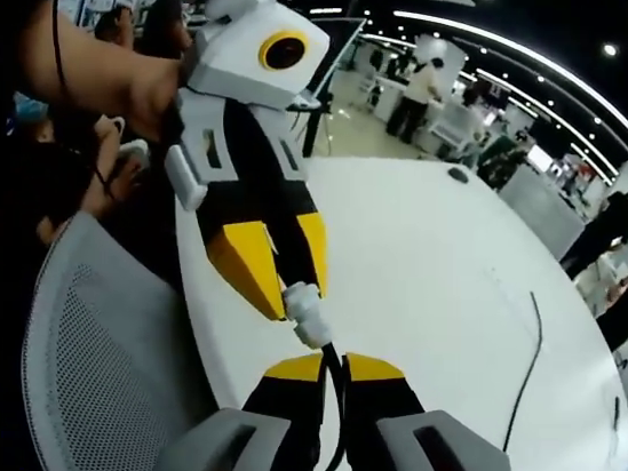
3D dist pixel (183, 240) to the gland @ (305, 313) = 0.31 m
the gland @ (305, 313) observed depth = 0.11 m
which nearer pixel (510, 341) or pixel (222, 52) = Pixel (222, 52)
